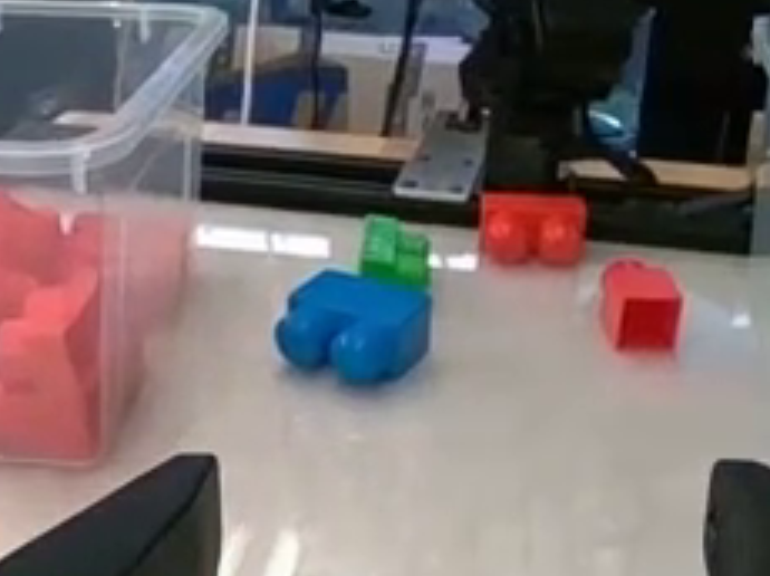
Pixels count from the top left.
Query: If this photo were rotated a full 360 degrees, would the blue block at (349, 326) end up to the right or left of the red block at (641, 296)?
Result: Left
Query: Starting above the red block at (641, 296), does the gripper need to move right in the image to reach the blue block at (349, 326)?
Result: No
